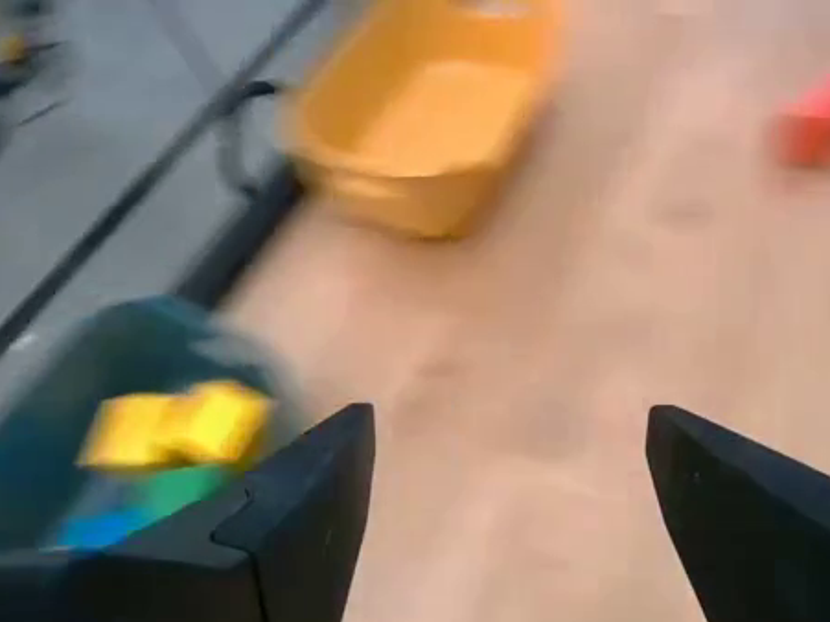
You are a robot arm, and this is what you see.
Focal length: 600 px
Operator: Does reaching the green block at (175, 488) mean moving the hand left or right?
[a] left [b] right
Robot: [a] left
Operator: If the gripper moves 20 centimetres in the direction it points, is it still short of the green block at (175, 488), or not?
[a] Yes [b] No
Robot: [b] No
